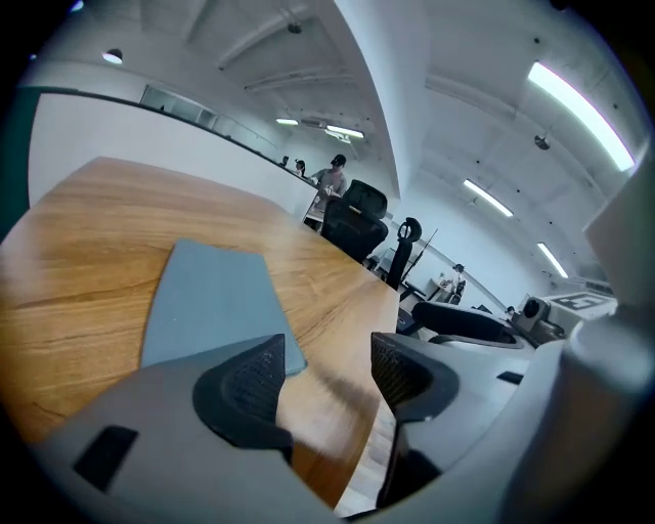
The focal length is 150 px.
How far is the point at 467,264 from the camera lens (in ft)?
11.497

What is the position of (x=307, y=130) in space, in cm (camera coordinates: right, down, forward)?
(-70.2, -485.0, 472.3)

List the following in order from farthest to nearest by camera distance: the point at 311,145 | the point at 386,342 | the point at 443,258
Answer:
the point at 311,145
the point at 443,258
the point at 386,342

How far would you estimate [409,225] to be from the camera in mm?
1059

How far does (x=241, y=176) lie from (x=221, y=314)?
2.988 feet

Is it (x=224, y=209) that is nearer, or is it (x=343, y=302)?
(x=343, y=302)

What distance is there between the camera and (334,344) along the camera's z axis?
22.0 centimetres

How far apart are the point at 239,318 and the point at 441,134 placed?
13.836 ft

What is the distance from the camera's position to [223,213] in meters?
0.404

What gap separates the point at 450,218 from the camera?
3637 millimetres

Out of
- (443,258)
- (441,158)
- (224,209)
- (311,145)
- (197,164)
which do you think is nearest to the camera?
(224,209)

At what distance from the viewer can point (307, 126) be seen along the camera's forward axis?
162.70 inches

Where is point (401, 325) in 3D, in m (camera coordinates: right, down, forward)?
(0.561, 0.484, 1.048)

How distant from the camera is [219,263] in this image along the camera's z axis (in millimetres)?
217

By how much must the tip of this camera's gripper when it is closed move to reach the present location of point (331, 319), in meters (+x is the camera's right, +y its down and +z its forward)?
(0.000, 0.053, 0.161)

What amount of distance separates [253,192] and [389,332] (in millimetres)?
1036

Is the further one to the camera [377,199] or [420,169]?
[420,169]

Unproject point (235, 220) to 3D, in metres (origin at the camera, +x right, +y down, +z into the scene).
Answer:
(-0.265, -0.120, 0.410)

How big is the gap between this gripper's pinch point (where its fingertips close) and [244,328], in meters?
0.113

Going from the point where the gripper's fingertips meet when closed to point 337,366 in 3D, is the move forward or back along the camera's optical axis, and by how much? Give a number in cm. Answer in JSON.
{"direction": "forward", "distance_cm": 7.5}

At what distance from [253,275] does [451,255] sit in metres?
5.037

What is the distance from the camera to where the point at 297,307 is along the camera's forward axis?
0.823ft

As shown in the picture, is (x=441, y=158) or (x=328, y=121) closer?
(x=441, y=158)

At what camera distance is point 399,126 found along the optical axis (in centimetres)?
170.0

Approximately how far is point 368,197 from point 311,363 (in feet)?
3.455

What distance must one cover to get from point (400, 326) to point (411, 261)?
12.077 feet

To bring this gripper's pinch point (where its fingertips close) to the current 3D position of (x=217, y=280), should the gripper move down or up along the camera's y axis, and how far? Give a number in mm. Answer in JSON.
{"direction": "up", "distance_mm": 26}
